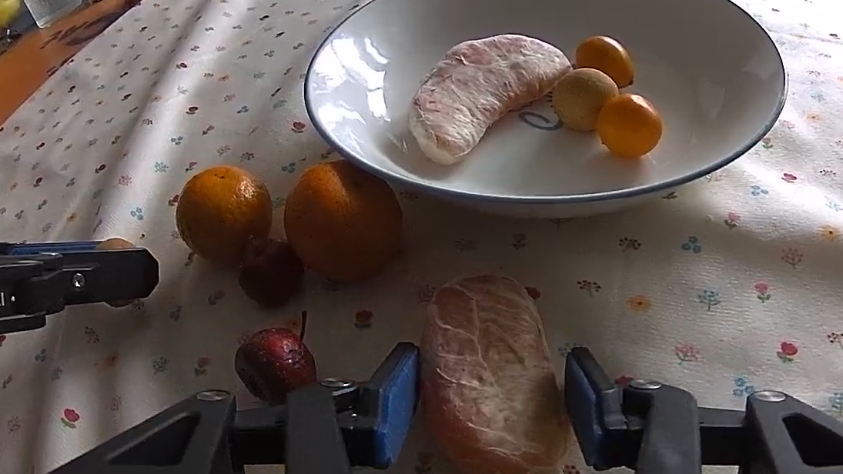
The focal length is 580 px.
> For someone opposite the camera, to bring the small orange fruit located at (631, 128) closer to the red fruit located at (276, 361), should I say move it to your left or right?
right
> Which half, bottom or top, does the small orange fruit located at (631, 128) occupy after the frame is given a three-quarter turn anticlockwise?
bottom
